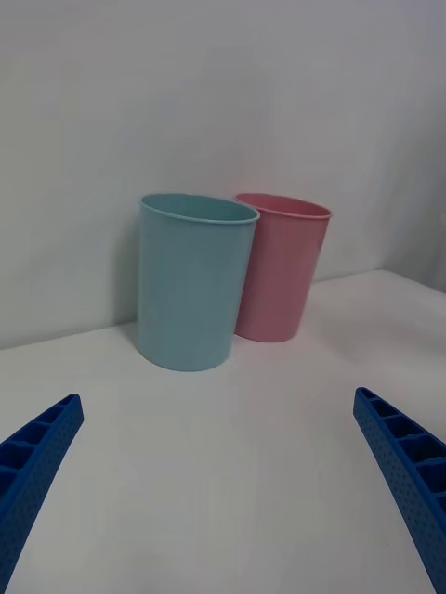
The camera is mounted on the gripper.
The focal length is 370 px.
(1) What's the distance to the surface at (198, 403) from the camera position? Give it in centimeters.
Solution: 44.3cm
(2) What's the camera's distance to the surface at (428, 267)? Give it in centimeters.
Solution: 118.7cm
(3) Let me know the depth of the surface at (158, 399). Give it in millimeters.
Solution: 438mm
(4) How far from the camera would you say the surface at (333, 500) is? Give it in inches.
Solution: 13.5in
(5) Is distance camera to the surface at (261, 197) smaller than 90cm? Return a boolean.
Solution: true
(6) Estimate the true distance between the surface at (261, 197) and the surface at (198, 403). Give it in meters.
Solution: 0.391m
